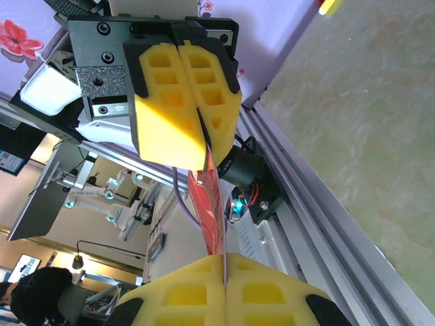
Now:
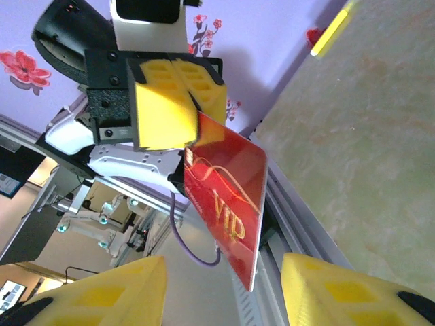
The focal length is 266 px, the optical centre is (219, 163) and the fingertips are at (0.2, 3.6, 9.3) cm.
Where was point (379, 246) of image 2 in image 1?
[394, 212]
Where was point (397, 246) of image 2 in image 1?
[414, 212]
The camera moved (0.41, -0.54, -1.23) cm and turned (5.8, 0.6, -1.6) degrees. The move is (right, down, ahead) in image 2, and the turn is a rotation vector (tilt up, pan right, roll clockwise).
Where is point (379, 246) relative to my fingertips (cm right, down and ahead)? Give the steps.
In image 1: (394, 212)
Lens distortion: small
Without the rotation = (394, 212) rotated by (-5.8, -0.6, 1.6) degrees = (393, 245)
Shift in x = 393 − 379 = 14 px
Pixels from centre = 393 − 219 = 174 px
Depth = (focal length × move right − pixels from centre × move ahead) / shift = (266 × 0.41 − 174 × (-1.23)) / 14 = (109.06 − (-214.02)) / 14 = 323.08 / 14 = 23.1 cm
Right of the camera ≈ 14.1 cm
Down from the camera ≈ 7.3 cm
From the fingertips = (right, down, depth) − fingertips = (14.1, 7.3, 23.1) − (0.2, 3.6, 9.3) = (13.9, 3.7, 13.8) cm
Between the fingers? no
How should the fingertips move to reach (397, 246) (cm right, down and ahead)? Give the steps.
In image 1: (414, 212)
Lens distortion: small
Without the rotation = (414, 212) rotated by (-5.8, -0.6, 1.6) degrees = (413, 246)
Shift in x = 413 − 397 = 16 px
Pixels from centre = 413 − 219 = 194 px
Depth = (focal length × move right − pixels from centre × move ahead) / shift = (266 × 0.41 − 194 × (-1.23)) / 16 = (109.06 − (-238.62)) / 16 = 347.68 / 16 = 21.7 cm
Right of the camera ≈ 14.8 cm
Down from the camera ≈ 6.9 cm
From the fingertips = (right, down, depth) − fingertips = (14.8, 6.9, 21.7) − (0.2, 3.6, 9.3) = (14.6, 3.3, 12.4) cm
Between the fingers? no
